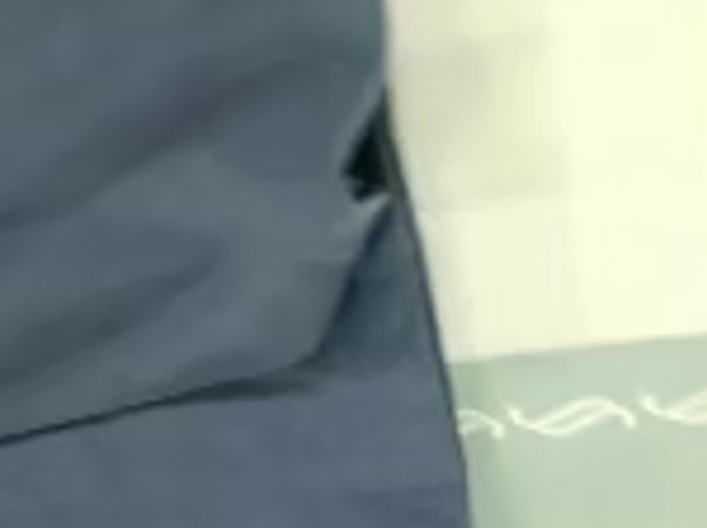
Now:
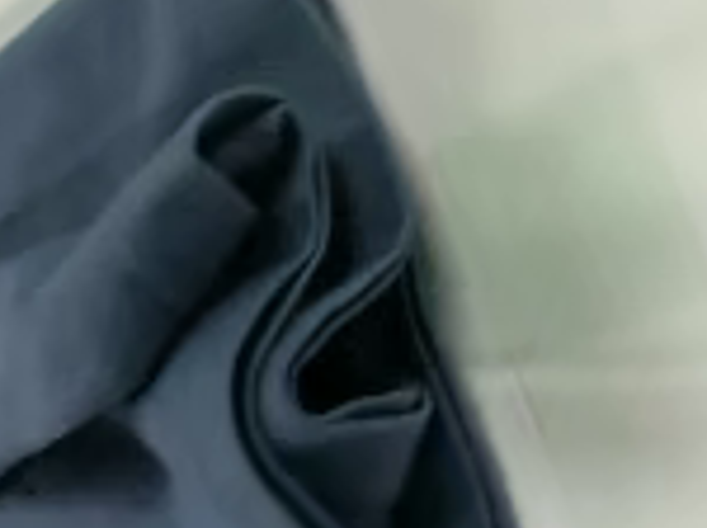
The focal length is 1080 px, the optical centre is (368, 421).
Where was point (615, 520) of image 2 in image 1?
[466, 320]
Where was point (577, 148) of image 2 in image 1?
[492, 65]
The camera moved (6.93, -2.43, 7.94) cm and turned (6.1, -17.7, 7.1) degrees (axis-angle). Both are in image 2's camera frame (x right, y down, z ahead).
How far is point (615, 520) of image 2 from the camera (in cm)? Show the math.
In image 1: (466, 320)
Lens distortion: small
With the camera's turn undone = (466, 320) rotated by (-6.1, 17.7, -7.1) degrees = (814, 399)
Parallax in x = 814 − 615 = 199 px
Pixels from centre = 814 − 368 = 446 px
Depth = (focal length × move right − pixels from centre × move ahead) / parallax = (1080 × 6.93 − 446 × 7.94) / 199 = (7484.4 − 3541.24) / 199 = 3943.16 / 199 = 19.8 cm
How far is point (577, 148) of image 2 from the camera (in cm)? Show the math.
In image 1: (492, 65)
Lens distortion: small
With the camera's turn undone = (492, 65) rotated by (-6.1, 17.7, -7.1) degrees = (802, 131)
Parallax in x = 802 − 577 = 225 px
Pixels from centre = 802 − 368 = 434 px
Depth = (focal length × move right − pixels from centre × move ahead) / parallax = (1080 × 6.93 − 434 × 7.94) / 225 = (7484.4 − 3445.96) / 225 = 4038.44 / 225 = 17.9 cm
